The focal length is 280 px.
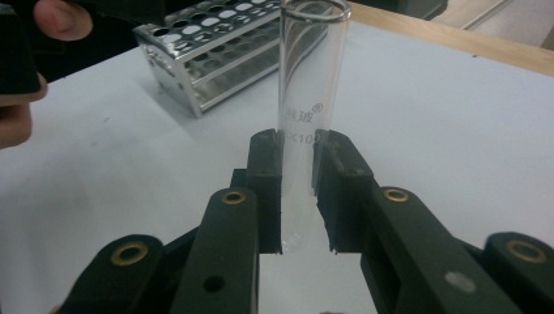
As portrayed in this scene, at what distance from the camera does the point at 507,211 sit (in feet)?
0.673

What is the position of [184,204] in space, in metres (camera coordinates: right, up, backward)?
(-0.076, -0.039, -0.237)

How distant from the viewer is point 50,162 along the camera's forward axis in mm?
289

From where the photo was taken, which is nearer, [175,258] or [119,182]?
[175,258]

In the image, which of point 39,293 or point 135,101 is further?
point 135,101

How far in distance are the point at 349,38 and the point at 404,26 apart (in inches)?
4.62

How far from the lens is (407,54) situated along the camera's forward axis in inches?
14.00

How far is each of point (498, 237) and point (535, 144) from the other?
0.834ft

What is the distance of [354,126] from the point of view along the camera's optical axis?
0.915 feet

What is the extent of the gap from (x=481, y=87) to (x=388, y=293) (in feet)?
1.054

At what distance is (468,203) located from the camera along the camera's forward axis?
212 millimetres

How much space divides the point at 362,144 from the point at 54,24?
0.767 feet

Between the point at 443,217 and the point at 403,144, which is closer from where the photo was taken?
the point at 443,217

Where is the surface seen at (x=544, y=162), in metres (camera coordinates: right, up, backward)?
(0.218, -0.004, -0.229)

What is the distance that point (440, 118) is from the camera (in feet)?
0.901

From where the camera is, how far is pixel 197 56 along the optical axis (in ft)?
0.922

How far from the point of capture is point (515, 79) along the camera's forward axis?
30.3 centimetres

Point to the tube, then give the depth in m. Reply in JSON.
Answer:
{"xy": [307, 98], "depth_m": 0.066}
